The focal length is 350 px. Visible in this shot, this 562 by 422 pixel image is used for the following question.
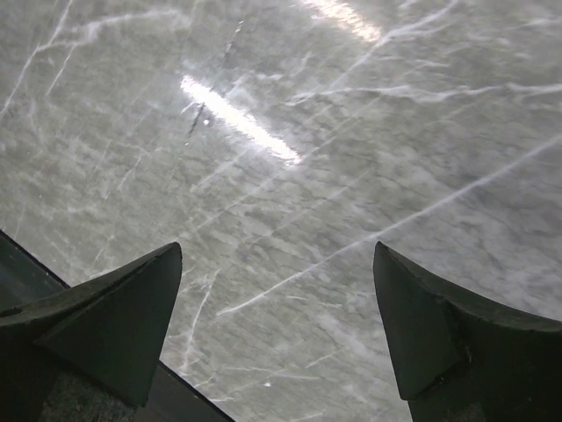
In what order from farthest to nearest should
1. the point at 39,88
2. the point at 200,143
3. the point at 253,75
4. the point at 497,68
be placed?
1. the point at 39,88
2. the point at 200,143
3. the point at 253,75
4. the point at 497,68

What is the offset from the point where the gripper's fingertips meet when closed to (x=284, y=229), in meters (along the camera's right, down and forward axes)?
(0.002, -0.003, 0.122)

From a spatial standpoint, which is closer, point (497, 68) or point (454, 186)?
point (497, 68)

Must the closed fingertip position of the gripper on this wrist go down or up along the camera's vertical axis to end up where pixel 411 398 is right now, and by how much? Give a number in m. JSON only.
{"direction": "down", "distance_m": 0.038}

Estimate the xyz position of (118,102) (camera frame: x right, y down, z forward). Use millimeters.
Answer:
(-141, -89, 286)

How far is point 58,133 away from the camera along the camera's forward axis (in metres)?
0.32

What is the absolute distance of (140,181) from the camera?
0.998 feet

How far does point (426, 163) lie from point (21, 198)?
1.313 ft

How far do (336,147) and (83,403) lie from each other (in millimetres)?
199

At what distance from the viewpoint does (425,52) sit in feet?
0.67

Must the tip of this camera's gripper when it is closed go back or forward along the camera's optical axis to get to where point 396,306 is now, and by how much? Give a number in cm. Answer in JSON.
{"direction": "back", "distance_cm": 3.3}

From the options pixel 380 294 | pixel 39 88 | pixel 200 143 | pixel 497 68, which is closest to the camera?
pixel 380 294

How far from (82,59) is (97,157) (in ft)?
0.27

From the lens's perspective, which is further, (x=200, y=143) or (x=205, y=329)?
(x=205, y=329)

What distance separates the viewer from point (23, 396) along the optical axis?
0.07 metres

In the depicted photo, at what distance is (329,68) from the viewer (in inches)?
8.86

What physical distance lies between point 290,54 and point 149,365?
0.654ft

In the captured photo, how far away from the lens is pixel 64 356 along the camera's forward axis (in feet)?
0.24

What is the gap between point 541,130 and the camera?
0.20 m

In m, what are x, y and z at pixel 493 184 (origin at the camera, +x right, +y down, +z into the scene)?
(0.128, -0.016, 0.214)

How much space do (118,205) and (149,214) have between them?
0.04 meters

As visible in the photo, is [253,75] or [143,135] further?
[143,135]

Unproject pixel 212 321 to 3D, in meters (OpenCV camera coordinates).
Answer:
(-0.071, 0.106, 0.326)

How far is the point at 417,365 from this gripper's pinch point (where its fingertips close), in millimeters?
72

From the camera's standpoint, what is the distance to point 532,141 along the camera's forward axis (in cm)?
20.1

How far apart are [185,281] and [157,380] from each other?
142 mm

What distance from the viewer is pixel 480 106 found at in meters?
0.20
